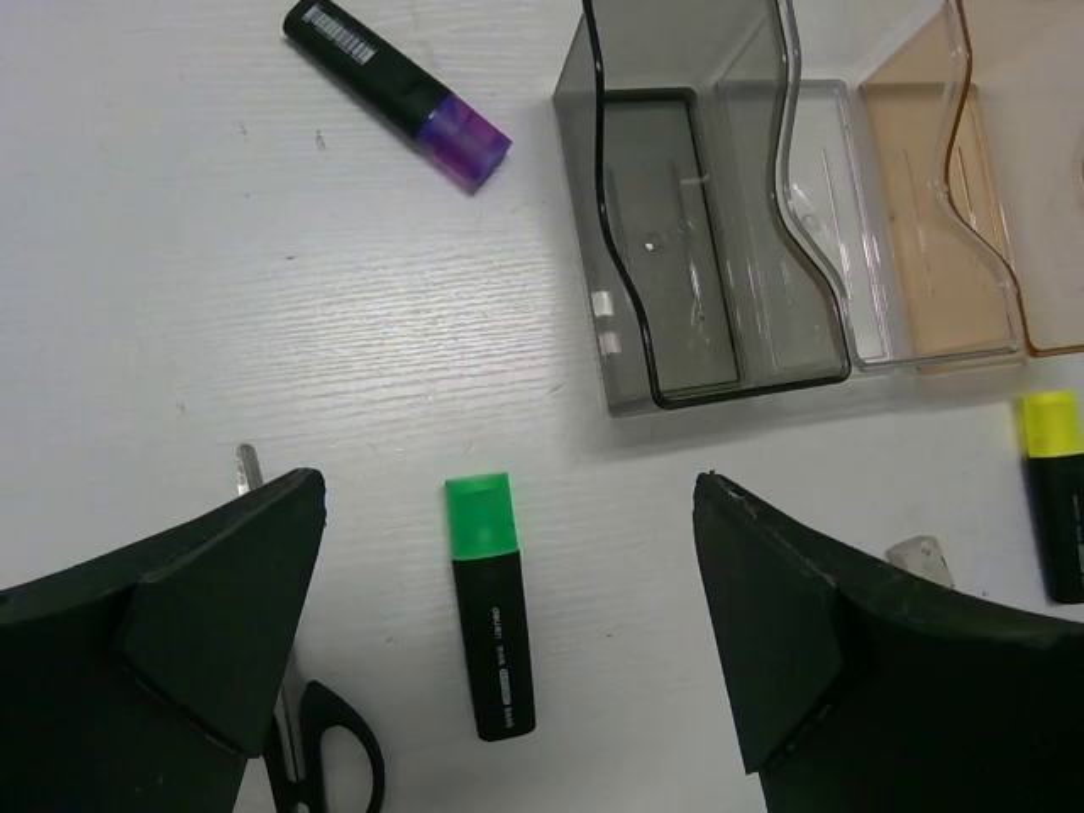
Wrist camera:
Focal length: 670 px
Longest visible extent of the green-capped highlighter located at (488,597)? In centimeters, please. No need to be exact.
It measures roughly 10 cm.

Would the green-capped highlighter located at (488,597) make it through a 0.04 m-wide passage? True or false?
true

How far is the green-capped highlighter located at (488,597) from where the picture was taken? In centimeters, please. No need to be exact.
26 cm or so.

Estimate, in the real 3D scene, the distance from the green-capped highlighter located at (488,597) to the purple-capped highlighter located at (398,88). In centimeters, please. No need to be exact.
Best guess: 21 cm.

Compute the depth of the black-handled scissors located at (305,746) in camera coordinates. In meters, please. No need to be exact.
Close to 0.25 m.

